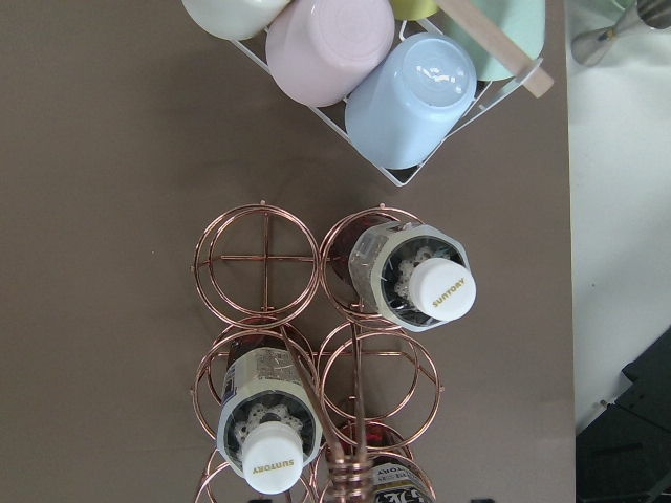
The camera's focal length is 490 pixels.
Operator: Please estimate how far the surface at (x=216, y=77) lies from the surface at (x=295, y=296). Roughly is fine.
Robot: Around 8 in, point to point.
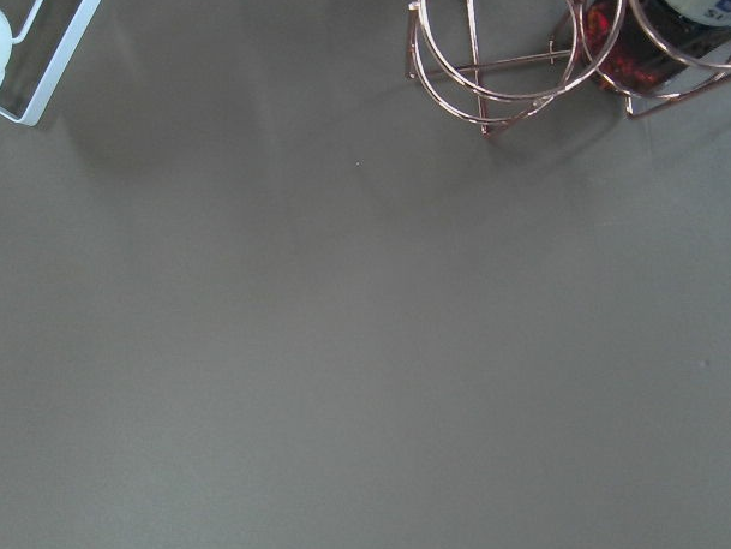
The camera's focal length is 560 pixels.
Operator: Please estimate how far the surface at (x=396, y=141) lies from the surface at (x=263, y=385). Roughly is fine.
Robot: Around 7 in, point to point.
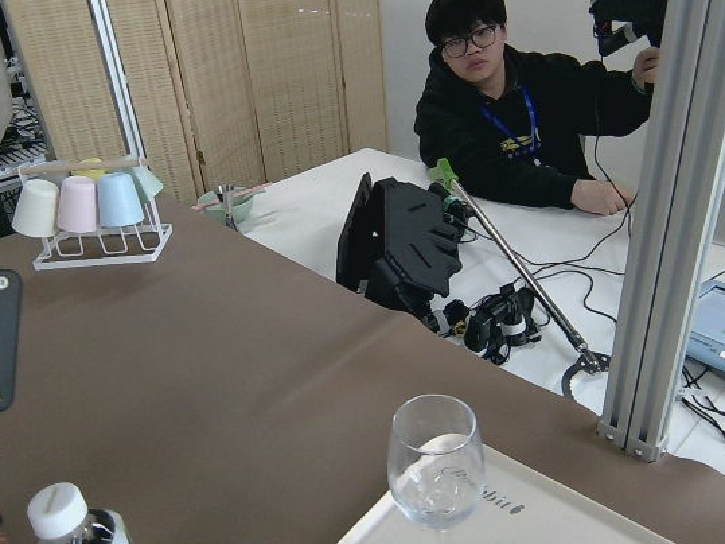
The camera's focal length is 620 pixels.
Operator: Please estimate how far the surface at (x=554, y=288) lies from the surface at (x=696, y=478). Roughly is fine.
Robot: Around 22 in, point to point.
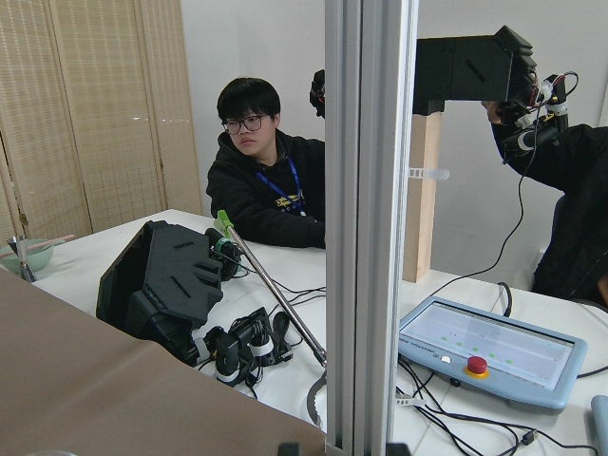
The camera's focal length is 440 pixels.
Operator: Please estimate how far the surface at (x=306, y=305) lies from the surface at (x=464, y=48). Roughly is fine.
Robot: Around 24 in, point to point.
